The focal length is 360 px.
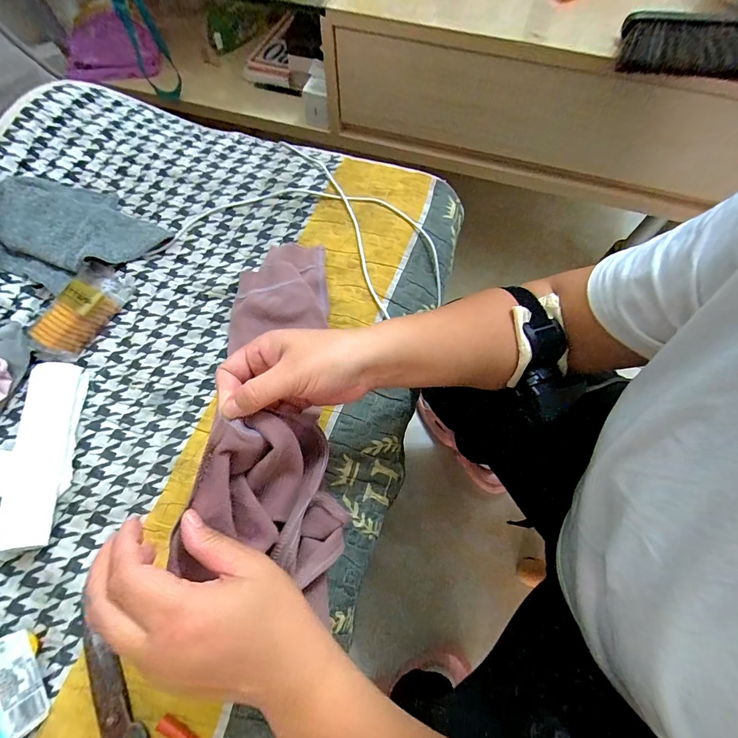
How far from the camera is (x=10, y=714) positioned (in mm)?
272

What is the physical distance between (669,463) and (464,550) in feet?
1.915

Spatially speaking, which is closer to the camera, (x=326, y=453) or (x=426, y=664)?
(x=326, y=453)

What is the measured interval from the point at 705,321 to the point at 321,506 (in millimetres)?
298

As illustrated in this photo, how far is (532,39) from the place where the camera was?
1.650ft

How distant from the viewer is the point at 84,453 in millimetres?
402

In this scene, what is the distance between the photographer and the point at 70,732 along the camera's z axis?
290 millimetres

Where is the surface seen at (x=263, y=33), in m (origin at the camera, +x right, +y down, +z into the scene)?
(-0.215, -0.684, 0.742)

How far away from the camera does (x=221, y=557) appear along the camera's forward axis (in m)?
0.218

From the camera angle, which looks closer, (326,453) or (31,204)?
(326,453)

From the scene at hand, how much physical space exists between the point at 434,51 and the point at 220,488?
66.3 cm

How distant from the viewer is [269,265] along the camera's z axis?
442 millimetres

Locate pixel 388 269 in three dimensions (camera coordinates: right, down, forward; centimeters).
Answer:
(2.4, -12.6, 46.3)

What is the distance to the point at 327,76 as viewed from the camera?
0.639 meters

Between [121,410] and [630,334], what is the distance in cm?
50.7

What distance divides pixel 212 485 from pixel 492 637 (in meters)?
0.648

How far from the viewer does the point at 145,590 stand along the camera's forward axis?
0.182 meters

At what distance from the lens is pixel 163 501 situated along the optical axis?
1.226 ft

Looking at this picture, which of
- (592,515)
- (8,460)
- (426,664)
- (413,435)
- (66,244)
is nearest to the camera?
(592,515)

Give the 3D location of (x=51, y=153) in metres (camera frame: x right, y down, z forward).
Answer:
(-0.462, -0.313, 0.530)

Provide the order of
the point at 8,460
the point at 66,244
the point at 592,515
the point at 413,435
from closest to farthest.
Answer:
the point at 592,515 → the point at 8,460 → the point at 66,244 → the point at 413,435

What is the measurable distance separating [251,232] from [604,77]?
0.561m

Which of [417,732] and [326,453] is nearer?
[417,732]
